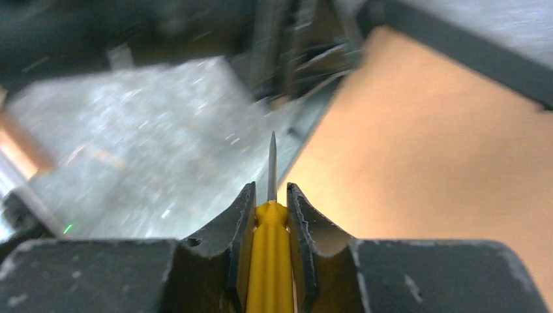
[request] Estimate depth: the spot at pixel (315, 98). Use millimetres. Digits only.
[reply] 246
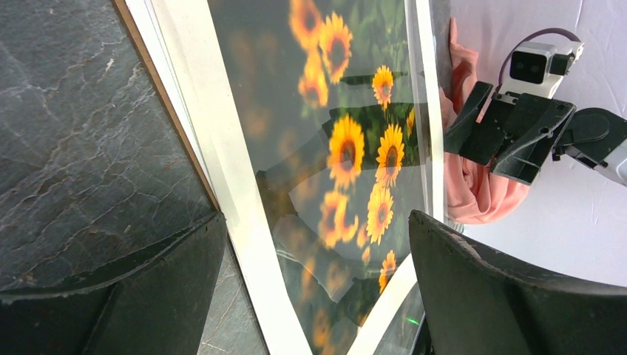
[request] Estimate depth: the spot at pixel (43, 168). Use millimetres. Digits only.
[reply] 95
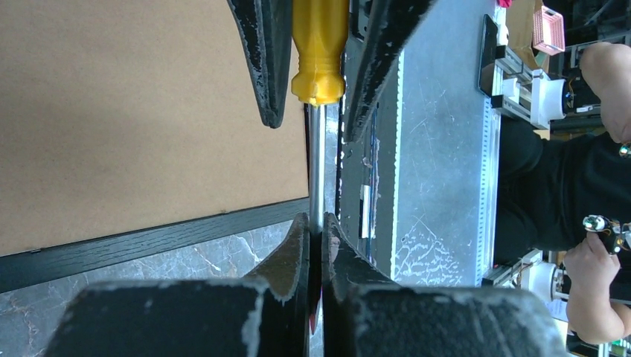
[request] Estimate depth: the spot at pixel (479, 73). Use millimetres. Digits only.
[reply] 683
